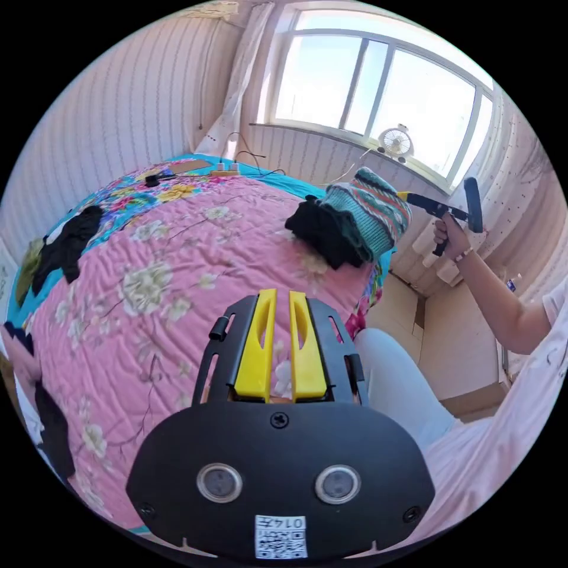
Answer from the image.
[request] How much more distant from the viewpoint is pixel x=298, y=211 than pixel x=370, y=362? (in cm) Answer in a sentence.
[reply] Relative to pixel x=370, y=362, pixel x=298, y=211 is further back by 14.9 centimeters.
[request] Pixel x=427, y=364 is how far from the camera? (in cm) Answer in a sentence.
[reply] From the lens, pixel x=427, y=364 is about 107.4 centimeters away.
[request] Pixel x=377, y=153 is how far from the camera? (in cm) Answer in a sentence.
[reply] The distance from the camera to pixel x=377, y=153 is 106.6 centimeters.
[request] Is pixel x=283, y=292 less than 80 centimeters from the camera? Yes or no?
[reply] yes
